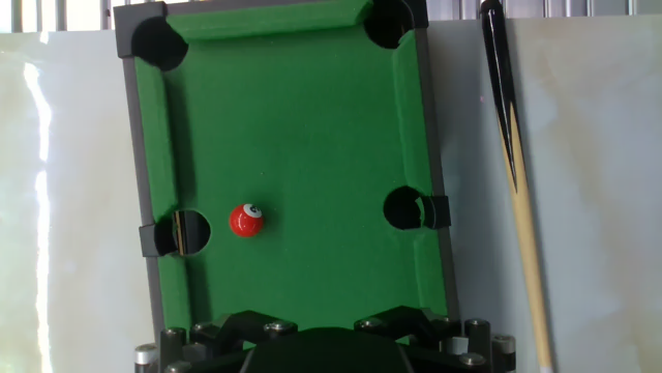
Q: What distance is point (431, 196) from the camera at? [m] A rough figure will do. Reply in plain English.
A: The camera sees point (431, 196) at a depth of 0.35 m.
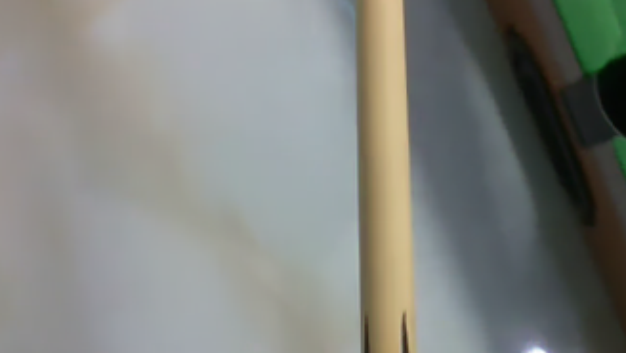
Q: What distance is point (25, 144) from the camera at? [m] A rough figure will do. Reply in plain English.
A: The camera sees point (25, 144) at a depth of 0.39 m.
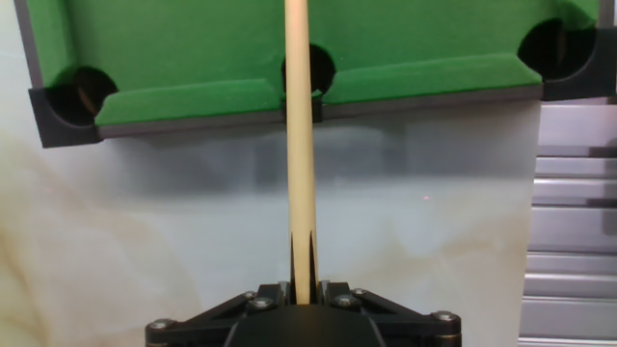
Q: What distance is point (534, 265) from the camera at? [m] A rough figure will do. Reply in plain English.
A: The camera sees point (534, 265) at a depth of 0.35 m.
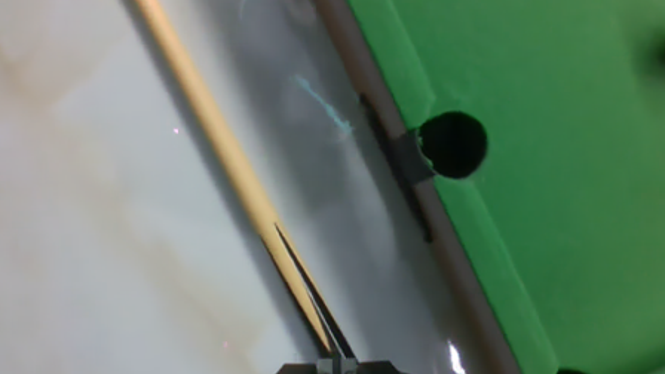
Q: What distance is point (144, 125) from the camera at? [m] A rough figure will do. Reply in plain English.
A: The camera sees point (144, 125) at a depth of 0.39 m.
